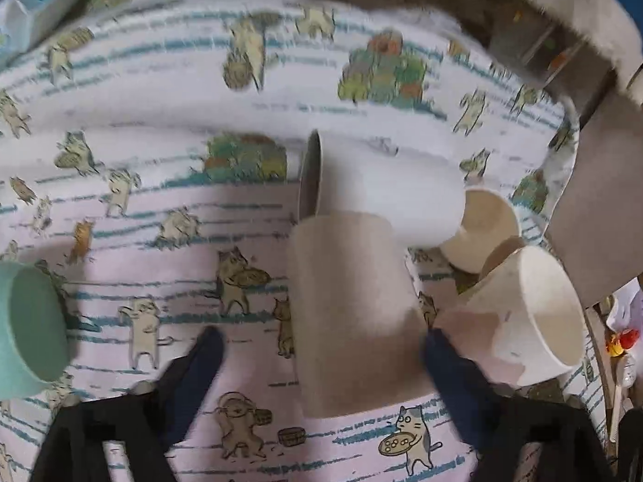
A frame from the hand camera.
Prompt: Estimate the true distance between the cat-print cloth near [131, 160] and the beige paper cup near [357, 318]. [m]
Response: 0.21 m.

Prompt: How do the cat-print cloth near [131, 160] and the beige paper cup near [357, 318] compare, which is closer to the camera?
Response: The beige paper cup.

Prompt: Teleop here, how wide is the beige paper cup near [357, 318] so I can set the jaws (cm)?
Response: 6 cm.

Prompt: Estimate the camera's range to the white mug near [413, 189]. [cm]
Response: 17 cm.

